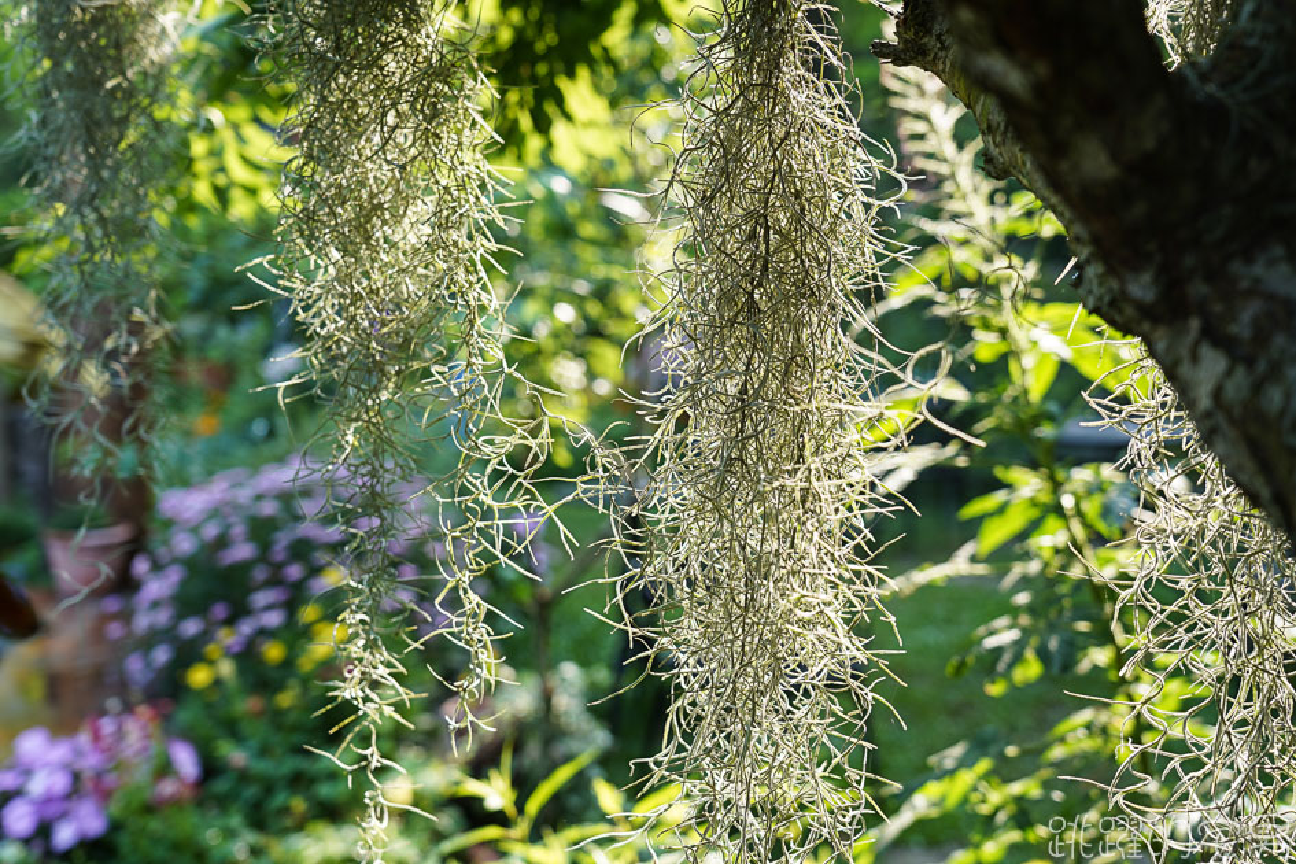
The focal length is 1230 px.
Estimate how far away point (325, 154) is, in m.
1.190
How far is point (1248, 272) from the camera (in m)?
0.914
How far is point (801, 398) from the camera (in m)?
1.108
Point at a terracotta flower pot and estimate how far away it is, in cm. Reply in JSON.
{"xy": [89, 557], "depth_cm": 264.0}
